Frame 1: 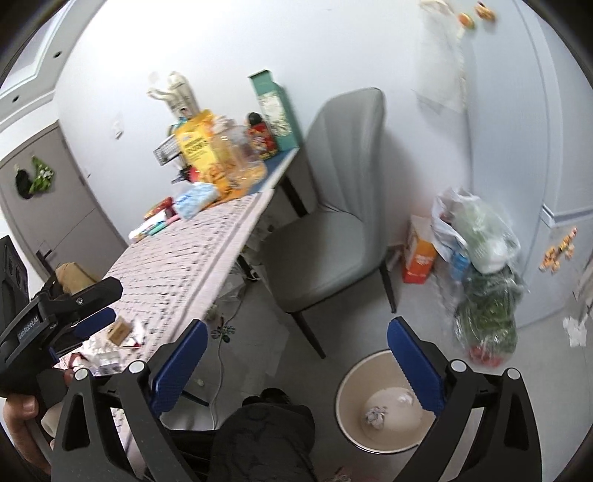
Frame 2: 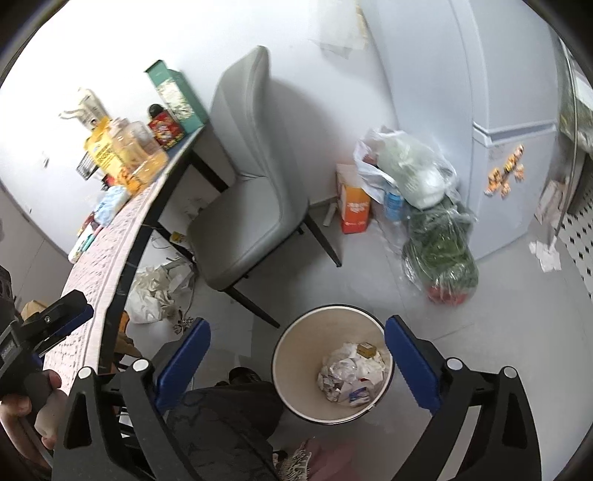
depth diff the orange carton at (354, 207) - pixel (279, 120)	0.403 m.
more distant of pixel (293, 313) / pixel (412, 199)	Pixel (293, 313).
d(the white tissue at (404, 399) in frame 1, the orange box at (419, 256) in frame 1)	0.608 m.
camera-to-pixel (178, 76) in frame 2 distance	0.573 m.
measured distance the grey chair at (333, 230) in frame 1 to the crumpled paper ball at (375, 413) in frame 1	0.642 m.
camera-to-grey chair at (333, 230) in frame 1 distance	0.837 m.
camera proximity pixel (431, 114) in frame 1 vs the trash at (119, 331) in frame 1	The trash at (119, 331) in frame 1.
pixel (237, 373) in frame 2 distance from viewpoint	0.820 m.
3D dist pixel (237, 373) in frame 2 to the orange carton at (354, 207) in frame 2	0.850 m.
